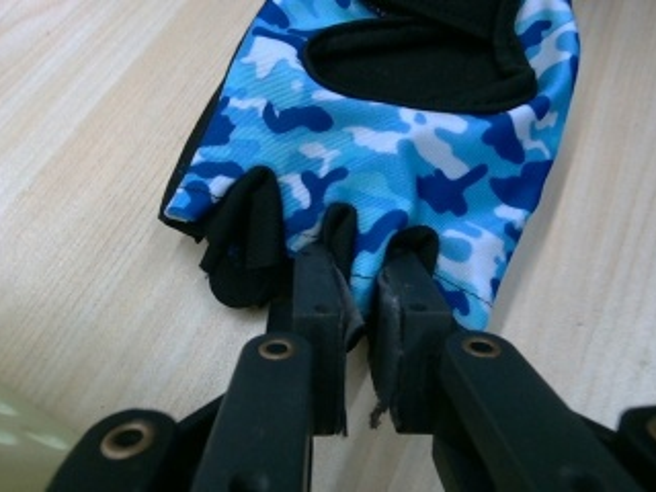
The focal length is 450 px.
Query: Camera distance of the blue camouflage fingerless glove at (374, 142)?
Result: 8.8 centimeters
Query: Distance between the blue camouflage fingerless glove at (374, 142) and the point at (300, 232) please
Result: 2.4 centimeters
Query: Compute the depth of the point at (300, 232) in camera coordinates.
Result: 9.3 centimeters
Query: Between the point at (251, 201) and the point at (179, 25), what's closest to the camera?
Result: the point at (251, 201)
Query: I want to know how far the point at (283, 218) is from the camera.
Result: 9.3 centimeters
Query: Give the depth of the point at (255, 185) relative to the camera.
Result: 9.0 centimeters
